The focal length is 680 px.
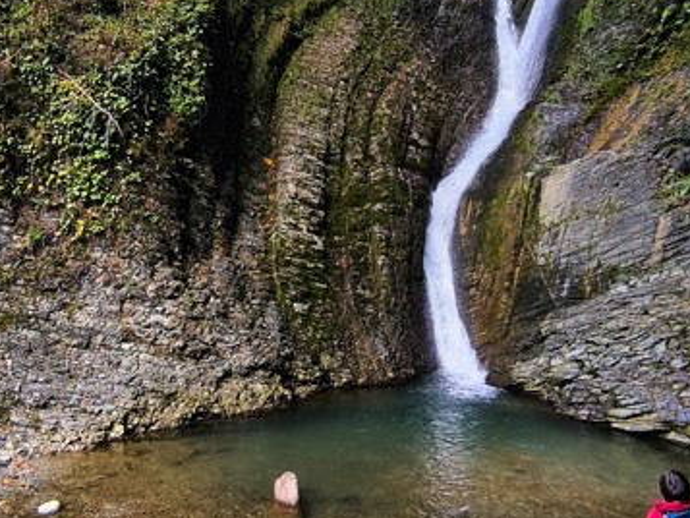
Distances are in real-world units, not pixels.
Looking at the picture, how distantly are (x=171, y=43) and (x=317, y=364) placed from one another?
17.0 ft

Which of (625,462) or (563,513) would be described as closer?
(563,513)

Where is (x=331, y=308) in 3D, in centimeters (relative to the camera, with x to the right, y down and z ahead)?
(-25, 68, 1039)

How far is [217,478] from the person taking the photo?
23.3 feet

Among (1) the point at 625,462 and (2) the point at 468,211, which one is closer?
(1) the point at 625,462

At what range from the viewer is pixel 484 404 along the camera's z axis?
9524 mm

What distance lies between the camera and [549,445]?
8.19 m

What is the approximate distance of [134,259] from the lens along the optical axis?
8.99m

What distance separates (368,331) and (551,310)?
2579 millimetres

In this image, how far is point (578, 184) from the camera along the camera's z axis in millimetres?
9905

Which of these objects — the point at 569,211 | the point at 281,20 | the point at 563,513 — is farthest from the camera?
the point at 281,20

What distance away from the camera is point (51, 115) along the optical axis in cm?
908

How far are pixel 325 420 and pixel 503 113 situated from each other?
23.1 ft

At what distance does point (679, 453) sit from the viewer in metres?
7.99

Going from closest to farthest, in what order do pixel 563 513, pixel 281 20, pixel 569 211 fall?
1. pixel 563 513
2. pixel 569 211
3. pixel 281 20

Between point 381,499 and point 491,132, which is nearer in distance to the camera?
point 381,499

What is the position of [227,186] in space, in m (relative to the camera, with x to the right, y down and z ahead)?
(-1.85, -1.15, 10.32)

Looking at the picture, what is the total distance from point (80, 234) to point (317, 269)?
3.55m

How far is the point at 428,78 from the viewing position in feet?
42.9

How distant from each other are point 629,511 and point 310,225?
5769 millimetres

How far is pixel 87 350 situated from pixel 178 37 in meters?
4.76

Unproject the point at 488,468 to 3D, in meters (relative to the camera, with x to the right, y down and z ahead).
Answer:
(1.41, 2.09, 7.52)

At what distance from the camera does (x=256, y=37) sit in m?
11.5
